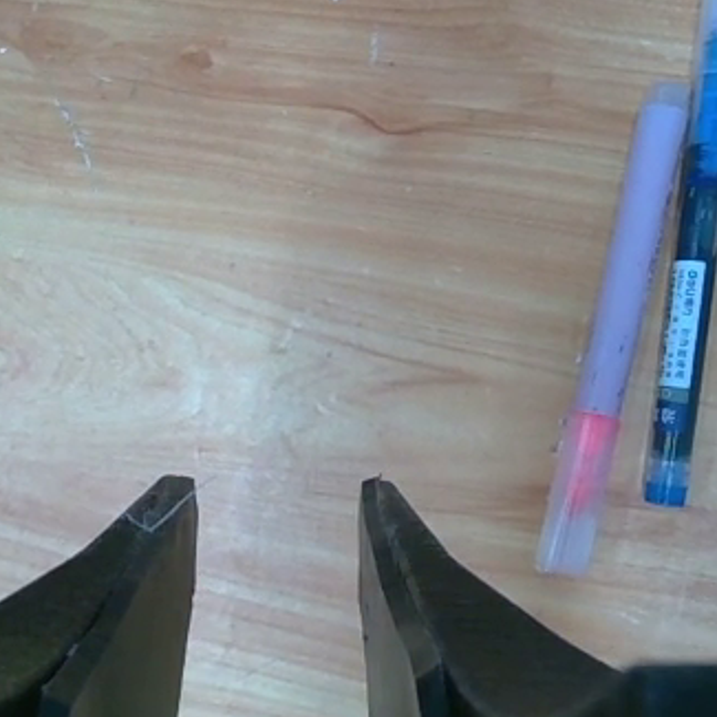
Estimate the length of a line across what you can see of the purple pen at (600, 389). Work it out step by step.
Actual size ≈ 12.1 cm
Edge pixels: (560, 571), (668, 84)
Apparent size = √((668 − 560)² + (571 − 84)²) = 499 px
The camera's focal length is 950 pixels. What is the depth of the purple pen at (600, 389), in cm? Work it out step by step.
Depth = focal length × actual size / apparent size = 950 × 12.1 / 499 = 23.0 cm
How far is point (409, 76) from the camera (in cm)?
25.0
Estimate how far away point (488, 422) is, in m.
0.241
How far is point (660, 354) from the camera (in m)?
0.228
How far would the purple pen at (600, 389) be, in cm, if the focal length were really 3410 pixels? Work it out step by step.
Depth = focal length × actual size / apparent size = 3410 × 12.1 / 499 = 82.7 cm
